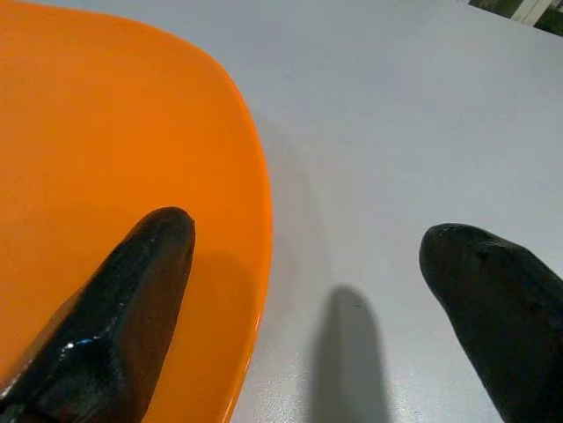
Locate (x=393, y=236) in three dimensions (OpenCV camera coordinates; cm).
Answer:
(4.6, 1.2, 14.4)

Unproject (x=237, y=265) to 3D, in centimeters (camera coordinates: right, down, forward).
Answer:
(-1.2, 1.6, 9.8)

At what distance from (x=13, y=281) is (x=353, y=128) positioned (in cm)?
16.1

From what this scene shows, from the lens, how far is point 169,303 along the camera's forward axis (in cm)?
7.7

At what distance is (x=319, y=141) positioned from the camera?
6.96 inches

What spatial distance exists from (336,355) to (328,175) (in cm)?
8.0

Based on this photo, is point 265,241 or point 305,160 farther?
point 305,160

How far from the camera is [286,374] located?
98mm

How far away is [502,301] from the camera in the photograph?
69 millimetres

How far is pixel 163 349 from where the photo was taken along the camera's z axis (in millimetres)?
74

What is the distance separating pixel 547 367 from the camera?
6.1 cm

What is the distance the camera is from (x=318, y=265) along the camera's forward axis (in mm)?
125

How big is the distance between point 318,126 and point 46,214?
12.8 centimetres

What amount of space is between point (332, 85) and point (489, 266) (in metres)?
0.171

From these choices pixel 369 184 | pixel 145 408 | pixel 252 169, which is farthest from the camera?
pixel 369 184

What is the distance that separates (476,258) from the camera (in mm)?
77

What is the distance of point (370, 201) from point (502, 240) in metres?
0.077

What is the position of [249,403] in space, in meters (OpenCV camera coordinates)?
(-0.008, 0.050, 0.091)

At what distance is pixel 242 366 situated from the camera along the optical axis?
0.081 m

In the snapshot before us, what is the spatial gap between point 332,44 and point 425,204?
160mm

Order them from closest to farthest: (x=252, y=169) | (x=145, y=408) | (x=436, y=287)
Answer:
1. (x=145, y=408)
2. (x=436, y=287)
3. (x=252, y=169)
